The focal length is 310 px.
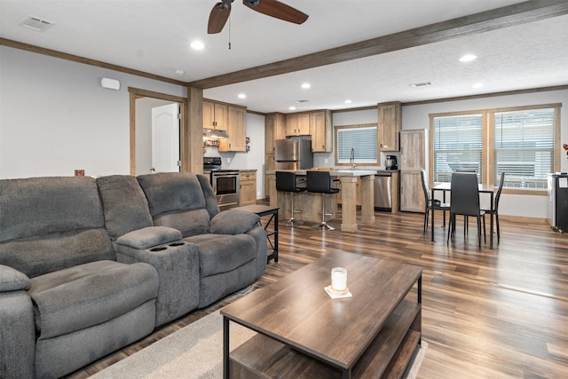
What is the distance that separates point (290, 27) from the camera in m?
3.28

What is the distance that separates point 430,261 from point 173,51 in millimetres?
4101

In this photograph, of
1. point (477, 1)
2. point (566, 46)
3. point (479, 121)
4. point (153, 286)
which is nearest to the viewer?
point (153, 286)

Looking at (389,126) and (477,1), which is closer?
(477,1)

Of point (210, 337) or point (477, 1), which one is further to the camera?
point (477, 1)

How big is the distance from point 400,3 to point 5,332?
3506 mm

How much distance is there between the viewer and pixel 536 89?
6.01 m

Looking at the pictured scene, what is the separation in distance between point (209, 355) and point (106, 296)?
2.30 ft

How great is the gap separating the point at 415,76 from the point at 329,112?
11.1ft

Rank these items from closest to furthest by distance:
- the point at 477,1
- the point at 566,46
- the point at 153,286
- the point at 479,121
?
the point at 153,286
the point at 477,1
the point at 566,46
the point at 479,121

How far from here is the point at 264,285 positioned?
3031mm

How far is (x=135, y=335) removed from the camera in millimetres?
2010

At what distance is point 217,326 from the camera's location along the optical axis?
228cm

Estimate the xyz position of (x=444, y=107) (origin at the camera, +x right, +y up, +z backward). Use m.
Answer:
(3.56, 1.82, -6.98)

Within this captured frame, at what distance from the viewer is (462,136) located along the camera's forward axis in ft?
22.4

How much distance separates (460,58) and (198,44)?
3.45m

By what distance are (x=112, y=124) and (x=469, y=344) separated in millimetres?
5005

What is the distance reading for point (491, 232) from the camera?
4.48 m

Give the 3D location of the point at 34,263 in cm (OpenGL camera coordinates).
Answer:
(-164, -48, -206)

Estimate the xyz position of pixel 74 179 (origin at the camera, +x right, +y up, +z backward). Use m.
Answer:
(-1.65, 0.08, -2.47)

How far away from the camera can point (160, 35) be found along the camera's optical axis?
11.4 feet

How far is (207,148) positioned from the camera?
7383 mm

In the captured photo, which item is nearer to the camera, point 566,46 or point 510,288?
point 510,288
